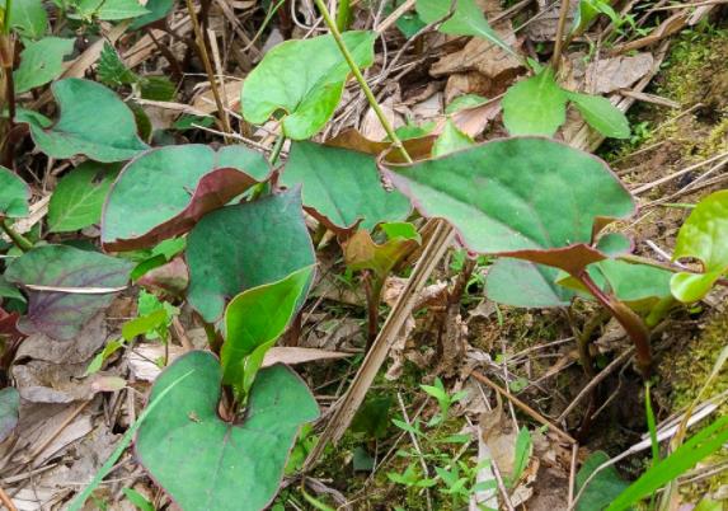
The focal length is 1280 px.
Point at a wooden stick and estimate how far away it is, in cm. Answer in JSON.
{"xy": [383, 340], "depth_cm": 41.2}
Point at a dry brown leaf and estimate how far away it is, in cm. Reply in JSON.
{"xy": [273, 355], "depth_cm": 41.6}
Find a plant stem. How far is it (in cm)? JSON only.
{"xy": [625, 322], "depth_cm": 36.8}
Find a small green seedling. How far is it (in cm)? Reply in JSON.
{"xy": [442, 401], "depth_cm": 39.3}
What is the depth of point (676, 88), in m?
0.485
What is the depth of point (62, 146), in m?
0.487
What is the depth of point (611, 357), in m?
0.402
